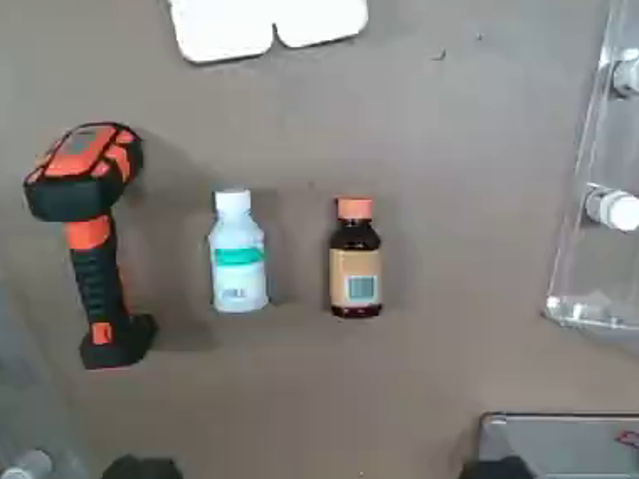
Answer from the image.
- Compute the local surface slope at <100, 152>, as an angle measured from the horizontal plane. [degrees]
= 67
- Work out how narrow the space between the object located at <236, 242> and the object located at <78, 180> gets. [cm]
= 5.5
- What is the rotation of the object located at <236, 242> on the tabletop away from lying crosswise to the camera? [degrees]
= 87
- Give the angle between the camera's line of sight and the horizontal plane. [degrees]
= 79
